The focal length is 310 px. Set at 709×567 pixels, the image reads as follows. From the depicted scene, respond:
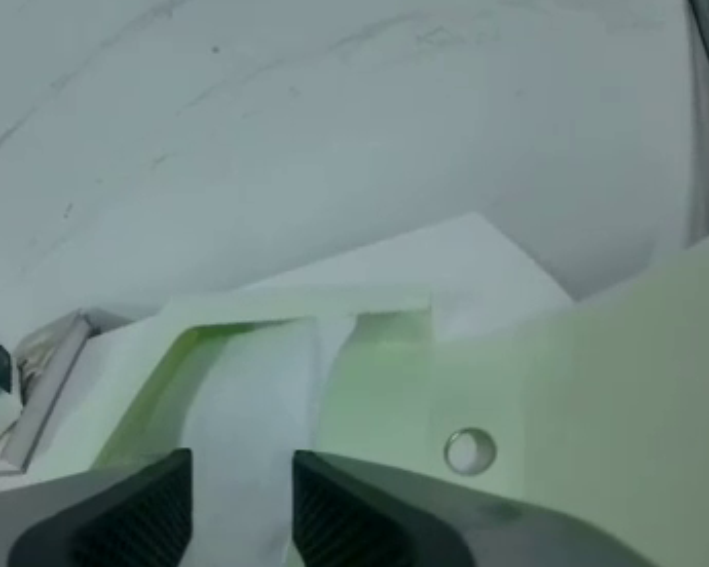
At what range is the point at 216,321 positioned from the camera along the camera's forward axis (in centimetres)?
21.8

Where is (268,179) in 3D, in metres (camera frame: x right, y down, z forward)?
(-0.097, -0.127, 0.356)

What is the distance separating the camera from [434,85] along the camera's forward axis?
34.8 centimetres

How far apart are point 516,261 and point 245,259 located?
0.316 meters

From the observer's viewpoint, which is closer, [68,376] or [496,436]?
[496,436]

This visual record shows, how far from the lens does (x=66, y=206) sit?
28.7cm

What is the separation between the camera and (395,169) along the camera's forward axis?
391mm

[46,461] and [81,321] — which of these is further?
[81,321]

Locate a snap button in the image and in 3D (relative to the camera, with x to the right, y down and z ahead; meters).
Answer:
(469, 448), at (0.073, 0.095, 0.178)

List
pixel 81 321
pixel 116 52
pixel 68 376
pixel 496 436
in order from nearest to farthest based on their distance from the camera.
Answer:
pixel 496 436
pixel 116 52
pixel 68 376
pixel 81 321

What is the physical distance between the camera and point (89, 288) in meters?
0.355

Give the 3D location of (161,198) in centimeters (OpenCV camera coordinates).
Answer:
(-23.1, -11.3, 32.7)

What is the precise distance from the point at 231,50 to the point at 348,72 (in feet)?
0.417

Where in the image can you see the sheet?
[247, 405]

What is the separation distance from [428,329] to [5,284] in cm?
62.3

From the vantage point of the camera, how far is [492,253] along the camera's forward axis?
316mm

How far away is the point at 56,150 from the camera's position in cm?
24.9

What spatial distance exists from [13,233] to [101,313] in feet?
0.636

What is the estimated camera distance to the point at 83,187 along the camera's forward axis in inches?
11.22
